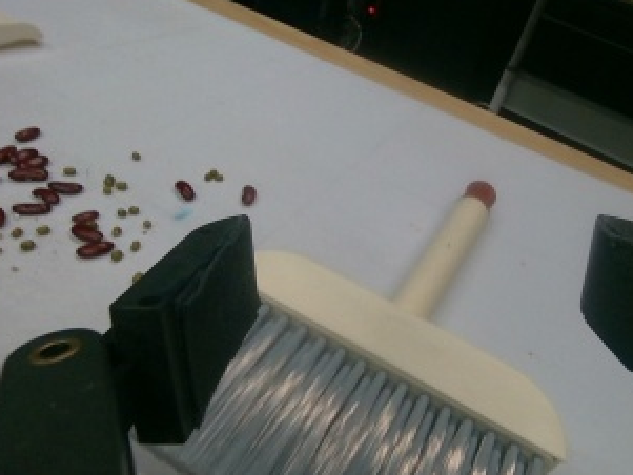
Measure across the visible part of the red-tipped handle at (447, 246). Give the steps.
Actual size ~ 2.2 cm
Opposite edges: (434, 238), (464, 258)
Size in pixels = sqrt((464 - 434)**2 + (258 - 238)**2) = 36 px
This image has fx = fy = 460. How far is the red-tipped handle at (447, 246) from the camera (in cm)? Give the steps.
Depth = focal length * actual size / size in pixels = 460 * 2.2 / 36 = 28.1 cm
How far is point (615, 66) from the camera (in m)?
1.476
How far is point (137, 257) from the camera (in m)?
0.222
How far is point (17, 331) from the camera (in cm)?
18.1
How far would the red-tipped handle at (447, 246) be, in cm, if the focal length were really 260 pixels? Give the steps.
Depth = focal length * actual size / size in pixels = 260 * 2.2 / 36 = 15.9 cm
